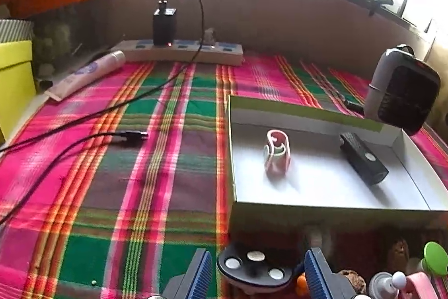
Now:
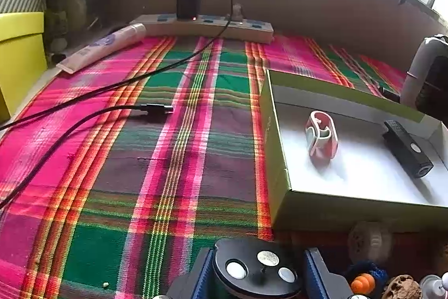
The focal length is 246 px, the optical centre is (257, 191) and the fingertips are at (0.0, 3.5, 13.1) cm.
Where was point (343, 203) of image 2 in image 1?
[291, 211]
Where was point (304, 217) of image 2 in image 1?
[253, 224]
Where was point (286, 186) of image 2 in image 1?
[233, 198]
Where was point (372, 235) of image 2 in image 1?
[313, 237]
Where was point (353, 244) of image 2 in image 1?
[300, 245]
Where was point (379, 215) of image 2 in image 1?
[327, 219]
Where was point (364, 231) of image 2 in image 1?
[307, 233]
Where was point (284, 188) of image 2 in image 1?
[232, 200]
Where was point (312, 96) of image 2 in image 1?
[272, 116]
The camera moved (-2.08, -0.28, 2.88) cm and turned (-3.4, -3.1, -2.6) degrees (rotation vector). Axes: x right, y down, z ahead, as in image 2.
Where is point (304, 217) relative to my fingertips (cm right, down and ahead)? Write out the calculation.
Same point in image 1: (253, 224)
Lens distortion: small
With the camera's turn undone = (253, 224) rotated by (3.4, 3.1, 2.6) degrees = (265, 209)
Parallax in x = 265 − 304 = -39 px
Pixels from centre = 265 − 257 = 8 px
Depth = (focal length × move right − pixels from centre × move ahead) ÷ parallax = (246 × (-2.08) − 8 × 2.88) ÷ (-39) = (-511.68 − 23.04) ÷ (-39) = -534.72 ÷ (-39) = 13.7 cm
Right of the camera = (x − centre x) × depth ÷ focal length = (304 − 257) × 13.7 ÷ 246 = 2.6 cm
Down from the camera = (y − centre y) × depth ÷ focal length = (217 − 191) × 13.7 ÷ 246 = 1.4 cm
From the fingertips = (right, down, depth) − fingertips = (2.6, 1.4, 13.7) − (0.0, 3.5, 13.1) = (2.6, -2.1, 0.6) cm
Between the fingers? maybe
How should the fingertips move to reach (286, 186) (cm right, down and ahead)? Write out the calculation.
Same point in image 1: (233, 198)
Lens distortion: small
With the camera's turn undone = (233, 198) rotated by (3.4, 3.1, 2.6) degrees = (246, 183)
Parallax in x = 246 − 286 = -40 px
Pixels from centre = 246 − 257 = -11 px
Depth = (focal length × move right − pixels from centre × move ahead) ÷ parallax = (246 × (-2.08) − (-11) × 2.88) ÷ (-40) = (-511.68 − (-31.68)) ÷ (-40) = -480 ÷ (-40) = 12.0 cm
Right of the camera = (x − centre x) × depth ÷ focal length = (286 − 257) × 12.0 ÷ 246 = 1.4 cm
Down from the camera = (y − centre y) × depth ÷ focal length = (186 − 191) × 12.0 ÷ 246 = -0.2 cm
From the fingertips = (right, down, depth) − fingertips = (1.4, -0.2, 12.0) − (0.0, 3.5, 13.1) = (1.4, -3.7, -1.1) cm
Between the fingers? no
